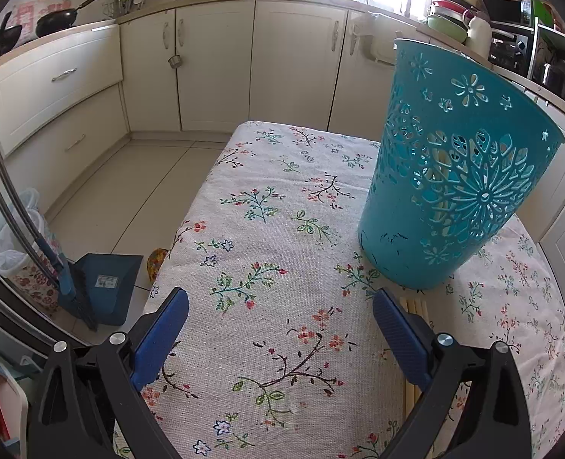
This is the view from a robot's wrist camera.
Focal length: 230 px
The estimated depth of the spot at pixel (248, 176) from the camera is 233 millimeters.
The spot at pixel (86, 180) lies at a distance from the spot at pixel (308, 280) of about 1257 millimeters.
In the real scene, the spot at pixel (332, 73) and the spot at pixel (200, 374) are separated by 1044 millimeters, point to point.
